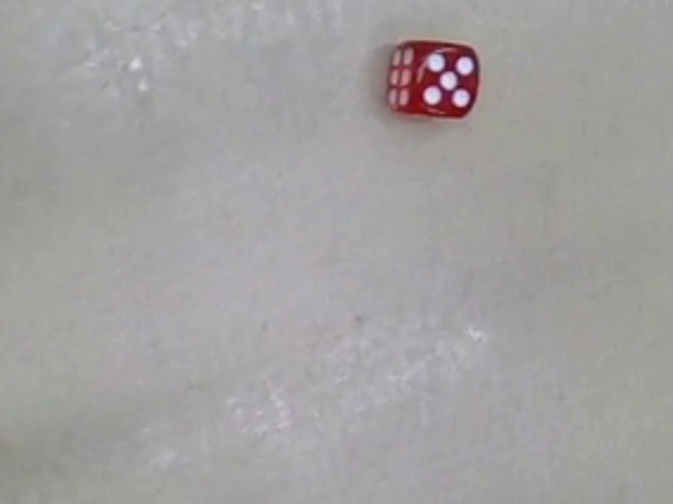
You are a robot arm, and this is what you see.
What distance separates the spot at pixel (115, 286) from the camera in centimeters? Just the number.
25.1
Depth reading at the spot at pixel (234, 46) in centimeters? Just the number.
25.2
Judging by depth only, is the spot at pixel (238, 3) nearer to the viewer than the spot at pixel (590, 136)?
Yep.
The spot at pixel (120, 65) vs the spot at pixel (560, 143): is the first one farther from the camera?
Nope.
